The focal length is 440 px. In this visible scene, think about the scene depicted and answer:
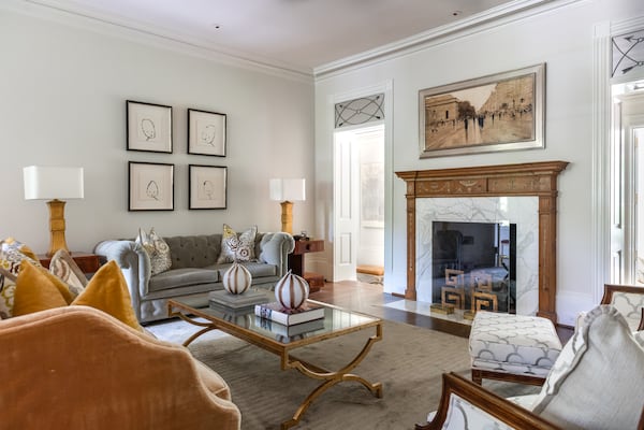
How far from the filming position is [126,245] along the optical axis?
382 centimetres

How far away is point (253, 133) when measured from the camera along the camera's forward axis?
18.8 ft

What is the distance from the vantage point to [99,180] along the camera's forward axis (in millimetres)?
4516

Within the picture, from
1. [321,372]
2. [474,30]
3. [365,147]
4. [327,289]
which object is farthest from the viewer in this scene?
[365,147]

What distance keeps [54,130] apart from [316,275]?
332 cm

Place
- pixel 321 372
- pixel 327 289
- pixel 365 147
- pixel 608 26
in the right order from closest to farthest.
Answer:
pixel 321 372 < pixel 608 26 < pixel 327 289 < pixel 365 147

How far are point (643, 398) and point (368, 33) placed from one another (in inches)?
186

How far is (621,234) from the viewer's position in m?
4.02

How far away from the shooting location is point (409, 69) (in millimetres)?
5234

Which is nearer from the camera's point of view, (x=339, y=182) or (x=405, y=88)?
(x=405, y=88)

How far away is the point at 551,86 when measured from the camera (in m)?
4.09

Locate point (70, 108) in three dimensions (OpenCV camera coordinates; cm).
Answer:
(-246, -104, 432)

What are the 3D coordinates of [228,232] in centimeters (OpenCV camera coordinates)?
(-106, 20, 498)

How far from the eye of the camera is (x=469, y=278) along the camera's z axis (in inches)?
182

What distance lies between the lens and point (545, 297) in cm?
404

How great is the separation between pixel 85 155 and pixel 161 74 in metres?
1.23

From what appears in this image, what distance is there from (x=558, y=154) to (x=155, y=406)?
4.03 meters

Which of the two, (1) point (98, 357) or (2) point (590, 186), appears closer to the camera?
(1) point (98, 357)

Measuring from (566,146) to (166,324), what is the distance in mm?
3963

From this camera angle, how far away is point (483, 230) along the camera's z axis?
453 centimetres

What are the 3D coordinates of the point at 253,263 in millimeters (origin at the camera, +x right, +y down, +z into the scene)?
(-729, 523, 4730)

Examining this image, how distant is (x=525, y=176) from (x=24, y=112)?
15.3 ft

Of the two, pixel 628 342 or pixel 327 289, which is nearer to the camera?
pixel 628 342
